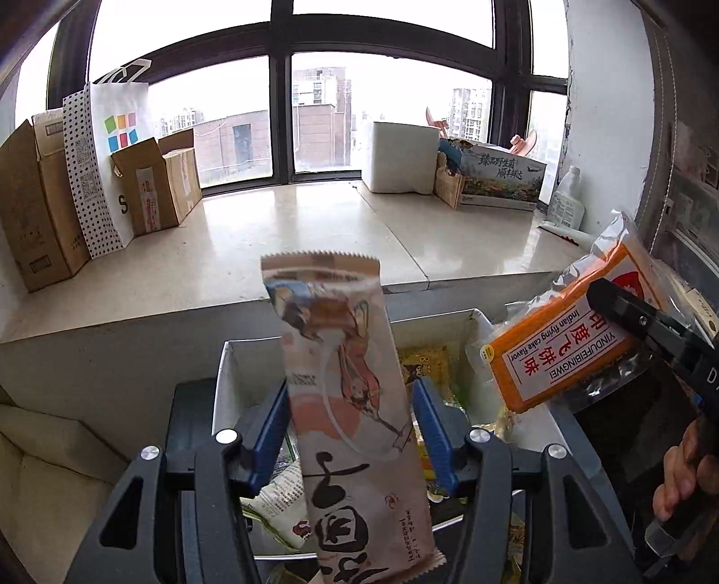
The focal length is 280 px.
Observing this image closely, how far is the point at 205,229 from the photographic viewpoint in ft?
1.533

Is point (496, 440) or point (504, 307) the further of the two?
point (504, 307)

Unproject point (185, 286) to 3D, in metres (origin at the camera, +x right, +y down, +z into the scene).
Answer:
(-0.227, -0.033, 0.320)

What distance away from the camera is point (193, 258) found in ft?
1.246

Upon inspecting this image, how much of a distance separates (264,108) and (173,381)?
0.710 m

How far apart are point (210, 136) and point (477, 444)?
2.873 feet

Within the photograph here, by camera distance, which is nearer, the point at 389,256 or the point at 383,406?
the point at 383,406

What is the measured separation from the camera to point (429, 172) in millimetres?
600

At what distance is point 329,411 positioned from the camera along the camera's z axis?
0.097 meters

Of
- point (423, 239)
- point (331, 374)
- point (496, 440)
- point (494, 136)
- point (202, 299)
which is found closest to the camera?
point (496, 440)

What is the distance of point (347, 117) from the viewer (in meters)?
0.659

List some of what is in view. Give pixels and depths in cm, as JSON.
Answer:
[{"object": "long pink snack packet", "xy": [354, 418], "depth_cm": 9.8}, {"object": "orange cake packet", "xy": [561, 346], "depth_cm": 13.0}]

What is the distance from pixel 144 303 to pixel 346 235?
32.3 centimetres

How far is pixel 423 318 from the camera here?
29.6 centimetres

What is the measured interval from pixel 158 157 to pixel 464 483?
25.35 inches

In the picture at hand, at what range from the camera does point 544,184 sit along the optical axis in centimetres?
63.2

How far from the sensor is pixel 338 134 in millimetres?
687

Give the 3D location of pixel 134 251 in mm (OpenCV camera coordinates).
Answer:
(-445, -121, 415)
